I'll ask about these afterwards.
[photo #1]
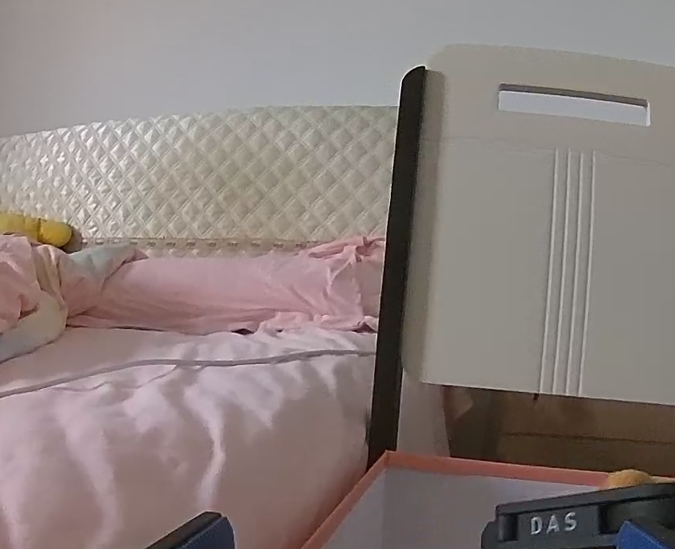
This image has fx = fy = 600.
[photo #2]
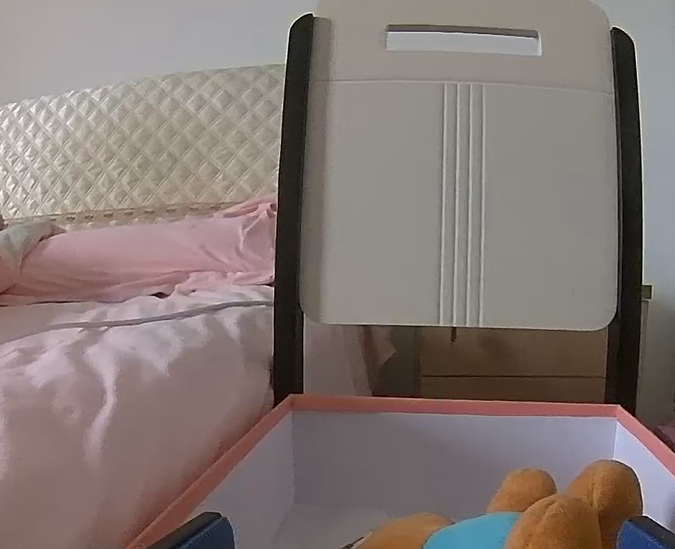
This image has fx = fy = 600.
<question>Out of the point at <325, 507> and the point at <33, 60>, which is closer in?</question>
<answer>the point at <325, 507></answer>
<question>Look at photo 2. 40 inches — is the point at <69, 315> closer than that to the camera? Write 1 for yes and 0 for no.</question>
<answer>1</answer>
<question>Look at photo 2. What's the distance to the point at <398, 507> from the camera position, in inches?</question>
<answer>20.4 inches</answer>
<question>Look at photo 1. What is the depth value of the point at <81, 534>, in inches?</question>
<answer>8.6 inches</answer>
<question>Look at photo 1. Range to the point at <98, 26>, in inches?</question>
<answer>65.6 inches</answer>
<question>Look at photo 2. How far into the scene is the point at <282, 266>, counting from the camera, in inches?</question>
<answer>21.8 inches</answer>
